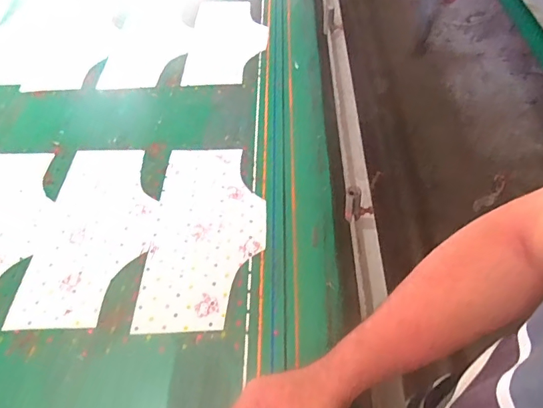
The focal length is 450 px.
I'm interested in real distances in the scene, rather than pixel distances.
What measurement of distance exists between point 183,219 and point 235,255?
109mm

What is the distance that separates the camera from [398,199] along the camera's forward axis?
2.236 meters

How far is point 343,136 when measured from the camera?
30.97 inches

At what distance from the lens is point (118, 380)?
1.840 feet

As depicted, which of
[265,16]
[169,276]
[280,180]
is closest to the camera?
[169,276]

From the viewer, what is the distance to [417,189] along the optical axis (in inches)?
89.04

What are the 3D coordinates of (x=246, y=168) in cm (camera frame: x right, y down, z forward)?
(-4.1, -6.1, 76.7)

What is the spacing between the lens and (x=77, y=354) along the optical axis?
58.6cm

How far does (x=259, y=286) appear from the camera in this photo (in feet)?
2.050

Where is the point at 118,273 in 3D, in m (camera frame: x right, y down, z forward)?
(-0.217, 0.098, 0.662)

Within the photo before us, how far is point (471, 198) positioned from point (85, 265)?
2037mm

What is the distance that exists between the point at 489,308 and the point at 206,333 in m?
0.340

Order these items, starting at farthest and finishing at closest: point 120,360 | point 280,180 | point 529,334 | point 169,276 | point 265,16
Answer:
1. point 265,16
2. point 280,180
3. point 169,276
4. point 120,360
5. point 529,334

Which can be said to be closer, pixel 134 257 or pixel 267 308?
pixel 267 308

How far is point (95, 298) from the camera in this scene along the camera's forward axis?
2.089ft

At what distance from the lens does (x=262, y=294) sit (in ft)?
2.023

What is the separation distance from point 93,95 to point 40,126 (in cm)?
11.4

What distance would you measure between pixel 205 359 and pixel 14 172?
0.500 metres

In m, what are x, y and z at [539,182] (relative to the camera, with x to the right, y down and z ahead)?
(1.354, -0.106, 2.225)

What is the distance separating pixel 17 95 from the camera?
3.111ft

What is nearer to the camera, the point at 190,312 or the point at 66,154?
the point at 190,312

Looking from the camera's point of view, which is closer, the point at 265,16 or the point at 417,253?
the point at 265,16

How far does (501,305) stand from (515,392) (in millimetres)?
119
